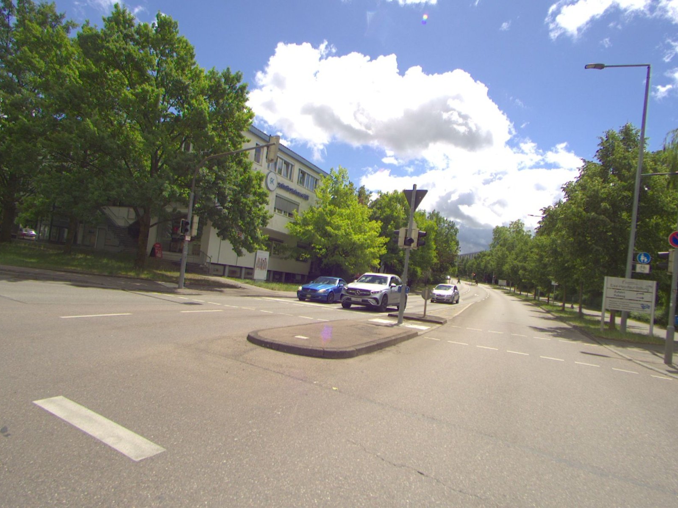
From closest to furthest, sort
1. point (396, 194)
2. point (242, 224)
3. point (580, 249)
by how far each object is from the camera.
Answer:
point (580, 249), point (242, 224), point (396, 194)

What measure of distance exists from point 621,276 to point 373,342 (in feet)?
45.1

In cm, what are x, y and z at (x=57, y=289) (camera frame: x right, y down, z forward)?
(-835, 102, 1236)

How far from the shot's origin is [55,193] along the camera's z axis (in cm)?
1709

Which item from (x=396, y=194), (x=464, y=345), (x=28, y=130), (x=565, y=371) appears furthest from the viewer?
(x=396, y=194)

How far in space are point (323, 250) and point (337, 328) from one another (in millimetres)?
30113

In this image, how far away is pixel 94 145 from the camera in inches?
675

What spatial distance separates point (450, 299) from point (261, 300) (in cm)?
1782

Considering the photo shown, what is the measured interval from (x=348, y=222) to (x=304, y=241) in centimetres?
386

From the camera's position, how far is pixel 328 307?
17.8 metres

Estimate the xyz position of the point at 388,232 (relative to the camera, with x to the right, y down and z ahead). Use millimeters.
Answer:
(5661, -2395, 47665)

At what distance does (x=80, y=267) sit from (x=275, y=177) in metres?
17.2

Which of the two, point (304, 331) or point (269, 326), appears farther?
point (269, 326)

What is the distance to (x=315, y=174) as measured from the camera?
1558 inches

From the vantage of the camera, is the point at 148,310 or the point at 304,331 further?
the point at 148,310

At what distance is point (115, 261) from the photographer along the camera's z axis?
961 inches

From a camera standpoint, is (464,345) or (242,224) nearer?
(464,345)

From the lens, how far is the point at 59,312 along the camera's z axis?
826 cm

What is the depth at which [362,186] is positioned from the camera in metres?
48.6

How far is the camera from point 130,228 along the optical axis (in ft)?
124

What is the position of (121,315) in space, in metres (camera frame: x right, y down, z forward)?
(-4.59, 1.24, 8.75)

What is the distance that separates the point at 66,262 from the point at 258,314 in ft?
50.1

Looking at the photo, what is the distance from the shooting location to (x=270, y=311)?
13.1 meters
